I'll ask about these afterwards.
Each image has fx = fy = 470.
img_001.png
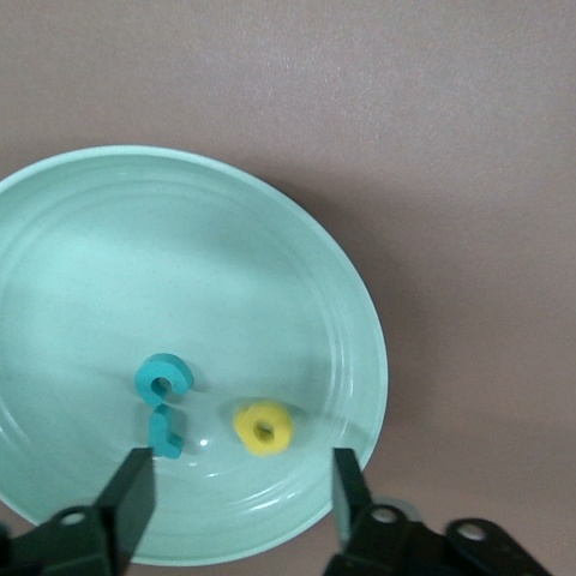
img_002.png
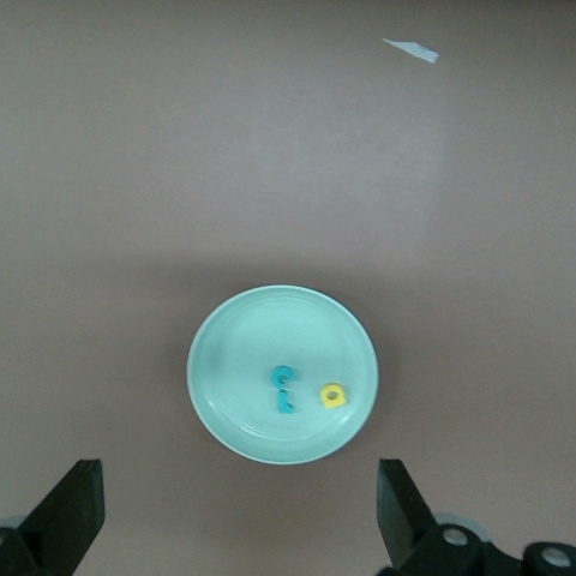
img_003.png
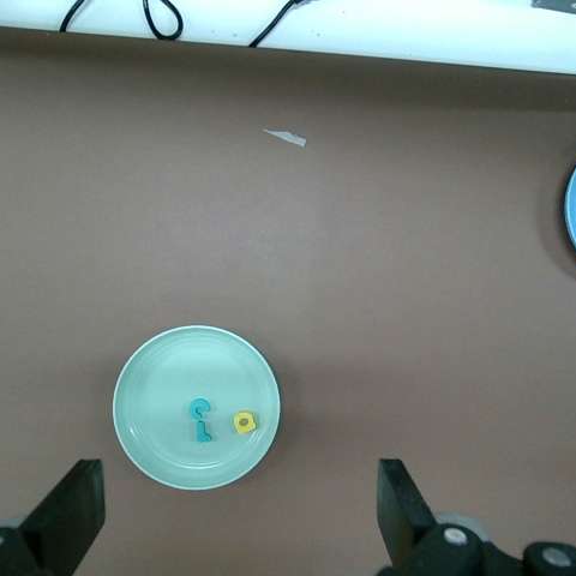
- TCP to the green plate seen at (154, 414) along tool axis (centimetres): 40
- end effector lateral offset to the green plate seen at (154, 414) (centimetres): left: 13
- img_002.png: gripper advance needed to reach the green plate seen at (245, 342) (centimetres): 34
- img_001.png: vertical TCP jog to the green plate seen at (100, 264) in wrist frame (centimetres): up: 7
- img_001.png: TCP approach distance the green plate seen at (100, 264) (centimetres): 5
